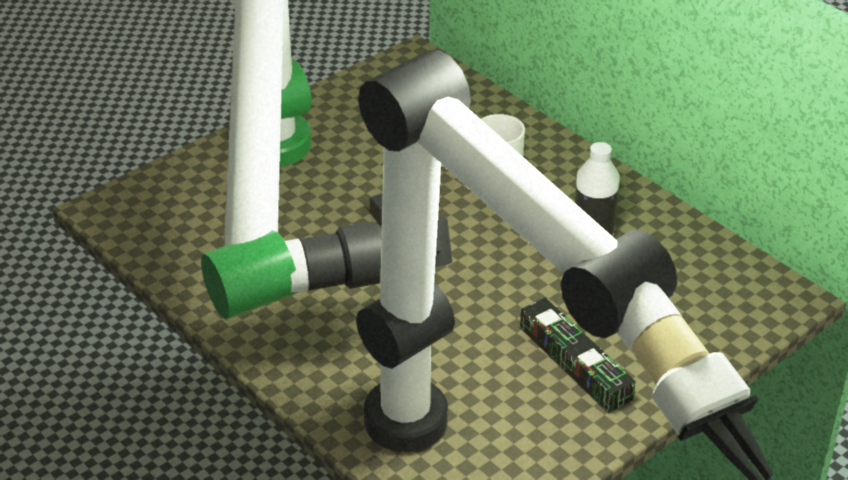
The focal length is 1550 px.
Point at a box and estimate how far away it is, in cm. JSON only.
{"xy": [577, 355], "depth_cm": 210.4}
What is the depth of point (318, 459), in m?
2.035
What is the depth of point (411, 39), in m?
2.765
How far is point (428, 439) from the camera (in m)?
2.013
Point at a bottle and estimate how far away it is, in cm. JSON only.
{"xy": [598, 187], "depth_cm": 225.5}
